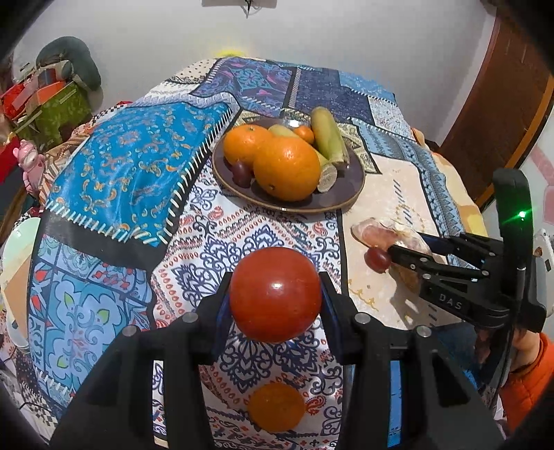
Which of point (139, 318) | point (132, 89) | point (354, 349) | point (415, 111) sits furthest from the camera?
point (415, 111)

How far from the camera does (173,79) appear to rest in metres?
0.351

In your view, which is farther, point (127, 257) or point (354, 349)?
point (127, 257)

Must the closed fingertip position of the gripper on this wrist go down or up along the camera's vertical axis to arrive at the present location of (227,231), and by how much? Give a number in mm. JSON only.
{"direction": "up", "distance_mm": 27}

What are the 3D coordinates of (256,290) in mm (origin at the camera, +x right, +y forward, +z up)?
(-9, 89, -29)

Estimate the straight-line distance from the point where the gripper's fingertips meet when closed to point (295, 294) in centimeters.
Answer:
4.2

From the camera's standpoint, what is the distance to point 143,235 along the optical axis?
166 mm

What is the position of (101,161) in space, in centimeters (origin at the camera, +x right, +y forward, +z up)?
(-21.2, 18.3, 7.4)

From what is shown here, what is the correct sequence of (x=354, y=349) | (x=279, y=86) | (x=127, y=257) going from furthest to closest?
1. (x=279, y=86)
2. (x=127, y=257)
3. (x=354, y=349)

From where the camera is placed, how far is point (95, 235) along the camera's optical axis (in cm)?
16.9

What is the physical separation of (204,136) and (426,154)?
0.435 meters

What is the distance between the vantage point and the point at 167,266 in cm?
14.8

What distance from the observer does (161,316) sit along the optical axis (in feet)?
0.421

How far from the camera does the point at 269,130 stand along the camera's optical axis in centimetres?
26.3

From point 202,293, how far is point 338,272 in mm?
120

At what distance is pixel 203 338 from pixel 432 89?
214.3 centimetres

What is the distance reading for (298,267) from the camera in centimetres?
9.8

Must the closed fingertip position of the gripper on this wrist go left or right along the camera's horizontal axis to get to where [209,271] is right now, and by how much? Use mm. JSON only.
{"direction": "left", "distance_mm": 57}

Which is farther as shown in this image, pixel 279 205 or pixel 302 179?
pixel 279 205

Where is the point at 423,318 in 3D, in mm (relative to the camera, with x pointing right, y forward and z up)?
(144, 159, -94)

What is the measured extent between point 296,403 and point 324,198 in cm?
19.8

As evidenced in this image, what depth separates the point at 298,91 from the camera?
446 millimetres

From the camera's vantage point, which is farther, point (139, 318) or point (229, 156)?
point (229, 156)

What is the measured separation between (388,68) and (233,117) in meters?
1.499

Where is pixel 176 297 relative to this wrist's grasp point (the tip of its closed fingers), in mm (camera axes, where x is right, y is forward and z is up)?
(-71, 2, -18)

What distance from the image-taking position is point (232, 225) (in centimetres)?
20.9

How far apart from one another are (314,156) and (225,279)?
14.1 centimetres
